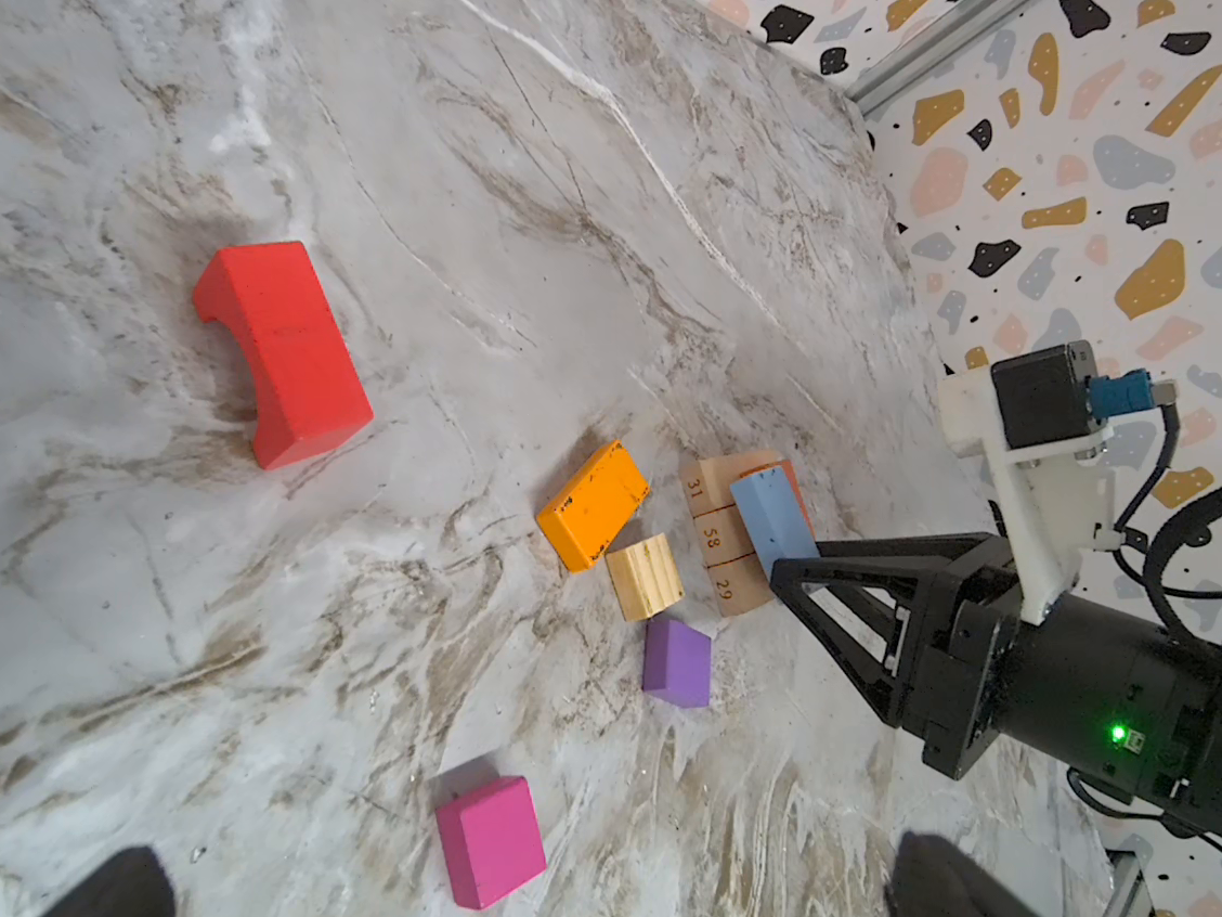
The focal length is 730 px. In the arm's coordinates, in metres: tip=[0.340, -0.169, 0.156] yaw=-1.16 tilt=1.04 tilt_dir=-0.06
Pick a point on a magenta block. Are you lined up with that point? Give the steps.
Magenta block: pixel (490, 839)
Where the gripper would land if lowered straight down: (192, 856)
Gap right in the picture ≈ 0.089 m
Gap up in the picture ≈ 0.002 m
Picture right, in the arm's axes = (cos(yaw), sin(yaw)) = (cos(-1.16), sin(-1.16)) = (0.399, -0.917)
Picture up, in the arm's axes = (-sin(yaw), cos(yaw)) = (0.917, 0.399)
Move = gap right × picture right + gap up × picture up = 0.089 × (0.399, -0.917) + 0.002 × (0.917, 0.399) = (0.037, -0.081) m
New position = tip + move = (0.340, -0.169) + (0.037, -0.081) = (0.377, -0.250) m
Length of the move = √(0.037² + (-0.081)²) = 0.089 m
Lined up (within 0.02 m)? 0.089 ≥ 0.02, so no
